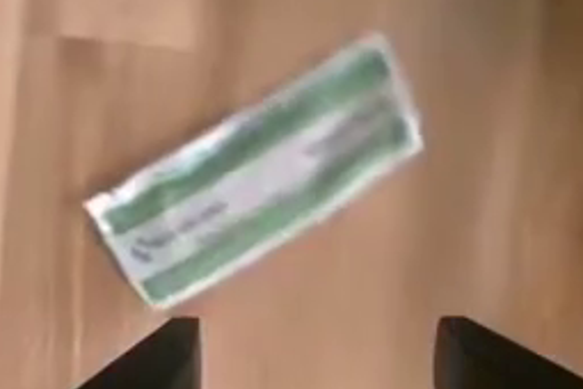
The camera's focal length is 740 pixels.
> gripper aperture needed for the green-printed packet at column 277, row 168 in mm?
34 mm.
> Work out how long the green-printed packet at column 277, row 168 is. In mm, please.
87 mm.
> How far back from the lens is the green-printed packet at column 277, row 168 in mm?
193 mm.
